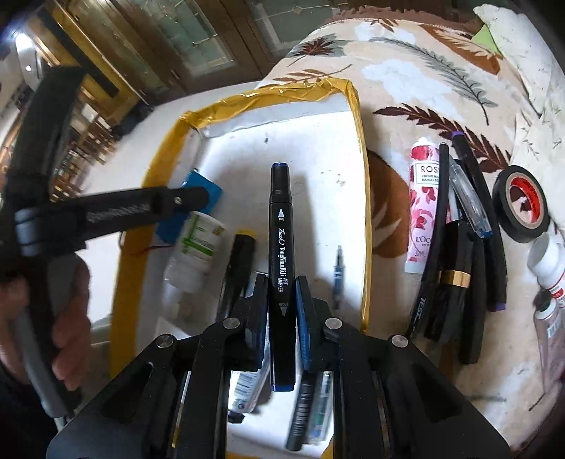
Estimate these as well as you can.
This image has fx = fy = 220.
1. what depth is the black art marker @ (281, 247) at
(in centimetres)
Approximately 12.1 centimetres.
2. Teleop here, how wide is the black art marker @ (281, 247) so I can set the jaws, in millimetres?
Maybe 14 millimetres.
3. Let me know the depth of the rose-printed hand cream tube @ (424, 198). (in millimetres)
It's 121 millimetres away.
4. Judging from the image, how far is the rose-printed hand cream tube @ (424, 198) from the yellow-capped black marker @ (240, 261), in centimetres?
About 13.2 centimetres.
